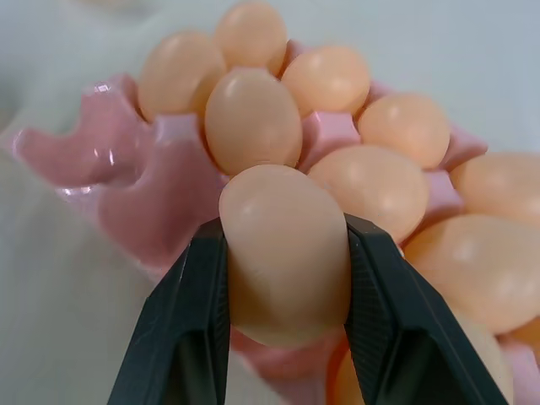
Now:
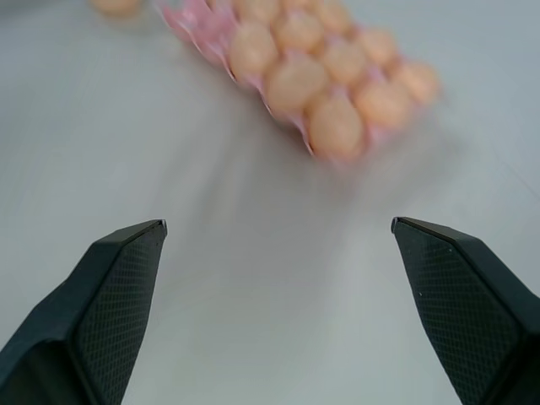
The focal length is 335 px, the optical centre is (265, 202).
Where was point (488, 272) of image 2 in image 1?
on the gripper
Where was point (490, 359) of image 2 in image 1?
on the gripper
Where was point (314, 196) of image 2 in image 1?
out of view
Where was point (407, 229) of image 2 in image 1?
on the gripper
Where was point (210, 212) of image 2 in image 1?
out of view
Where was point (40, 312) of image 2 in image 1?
on the gripper
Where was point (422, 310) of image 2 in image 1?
on the gripper
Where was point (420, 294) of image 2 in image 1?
on the gripper
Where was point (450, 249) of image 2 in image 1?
on the gripper
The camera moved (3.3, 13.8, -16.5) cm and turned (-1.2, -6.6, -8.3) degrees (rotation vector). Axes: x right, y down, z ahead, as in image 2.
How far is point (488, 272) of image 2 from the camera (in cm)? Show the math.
Same point in image 1: it moves with the camera, so can't triangulate
Depth ≈ 6.5 cm
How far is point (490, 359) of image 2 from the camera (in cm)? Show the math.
Same point in image 1: it moves with the camera, so can't triangulate
Depth ≈ 6.1 cm
